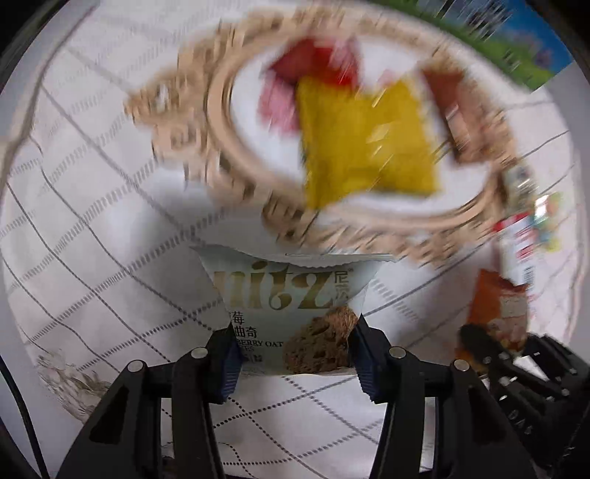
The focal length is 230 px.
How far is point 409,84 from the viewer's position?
0.13 m

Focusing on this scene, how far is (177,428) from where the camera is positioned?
40 mm

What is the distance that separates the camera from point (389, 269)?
155mm

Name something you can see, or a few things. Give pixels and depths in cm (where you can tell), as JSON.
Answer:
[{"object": "brown packet", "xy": [457, 111]}, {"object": "yellow packet", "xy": [365, 144]}, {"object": "pale grey-green cookie packet", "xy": [291, 306], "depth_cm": 8.6}, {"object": "red packet", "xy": [317, 66]}]

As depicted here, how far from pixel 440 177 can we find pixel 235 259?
155mm

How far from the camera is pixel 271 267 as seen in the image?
0.09m

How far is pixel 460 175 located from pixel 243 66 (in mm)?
188

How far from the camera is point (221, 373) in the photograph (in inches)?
2.64

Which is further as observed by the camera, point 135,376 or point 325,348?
point 325,348

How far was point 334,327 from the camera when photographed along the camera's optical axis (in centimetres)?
9.0

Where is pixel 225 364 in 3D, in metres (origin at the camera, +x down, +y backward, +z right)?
(0.042, -0.071, -0.025)

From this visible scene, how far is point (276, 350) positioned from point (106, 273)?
0.17 metres

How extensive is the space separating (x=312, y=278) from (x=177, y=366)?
6.1 centimetres

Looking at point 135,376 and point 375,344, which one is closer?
point 135,376

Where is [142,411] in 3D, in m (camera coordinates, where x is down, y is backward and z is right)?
(0.050, -0.044, -0.047)

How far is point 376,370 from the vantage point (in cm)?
6.8

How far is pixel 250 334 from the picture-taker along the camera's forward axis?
88mm
